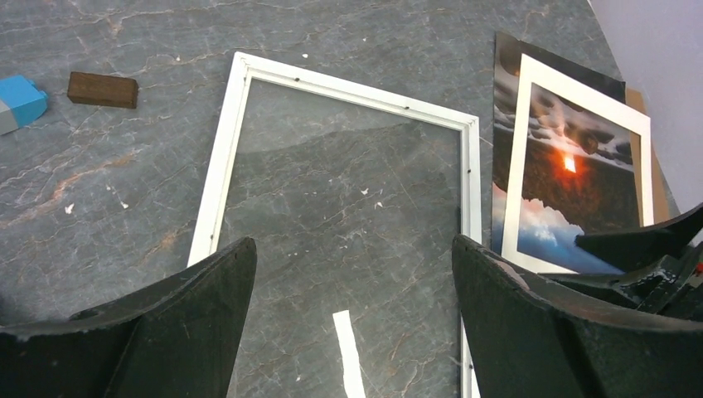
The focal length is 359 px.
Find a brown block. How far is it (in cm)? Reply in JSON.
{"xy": [102, 90], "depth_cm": 37.6}
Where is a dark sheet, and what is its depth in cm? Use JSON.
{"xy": [503, 99], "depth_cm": 57.8}
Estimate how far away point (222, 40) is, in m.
0.450
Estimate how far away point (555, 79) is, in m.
0.632
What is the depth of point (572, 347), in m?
0.066
